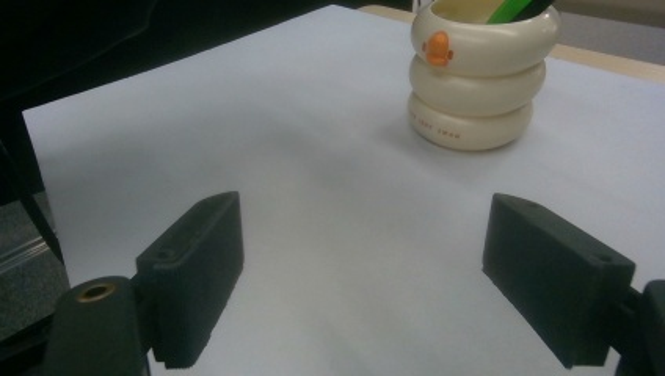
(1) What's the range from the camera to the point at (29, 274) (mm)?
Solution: about 1032 millimeters
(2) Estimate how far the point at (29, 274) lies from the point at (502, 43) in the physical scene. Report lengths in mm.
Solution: about 1363 millimeters
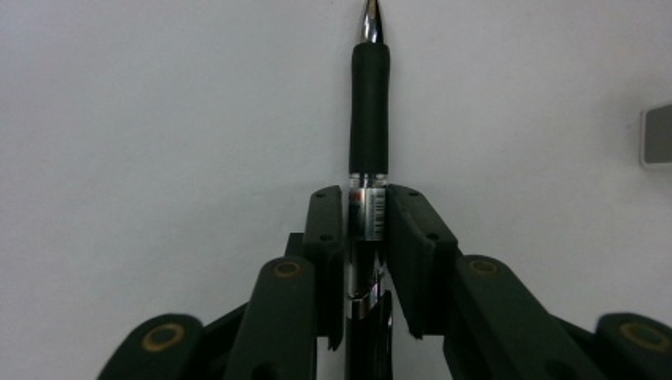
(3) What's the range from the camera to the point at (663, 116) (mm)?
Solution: about 102 millimeters
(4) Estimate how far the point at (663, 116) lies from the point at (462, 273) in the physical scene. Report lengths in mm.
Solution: about 91 millimeters
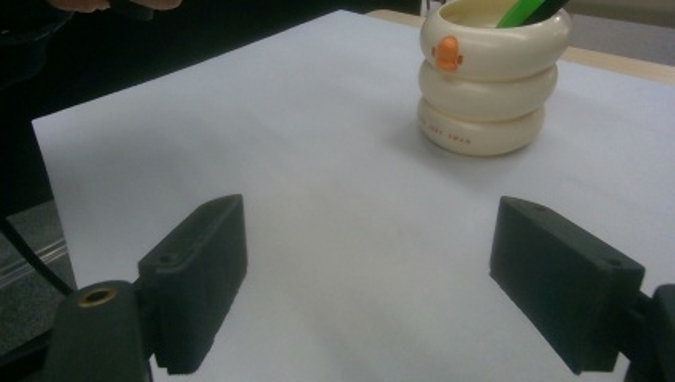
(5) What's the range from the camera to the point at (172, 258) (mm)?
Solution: about 68 millimeters
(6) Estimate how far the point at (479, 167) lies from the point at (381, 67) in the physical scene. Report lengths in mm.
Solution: about 206 millimeters
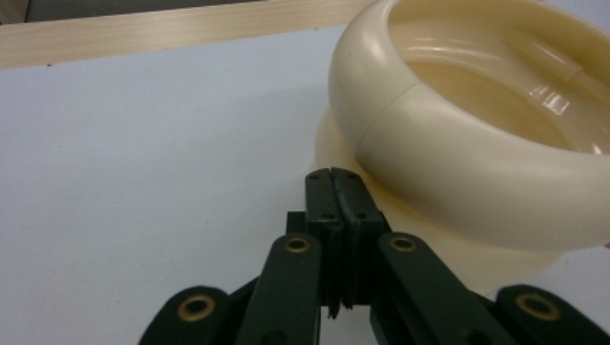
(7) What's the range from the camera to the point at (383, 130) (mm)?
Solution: about 87 millimeters
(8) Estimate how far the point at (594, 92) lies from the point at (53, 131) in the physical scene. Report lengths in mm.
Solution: about 274 millimeters
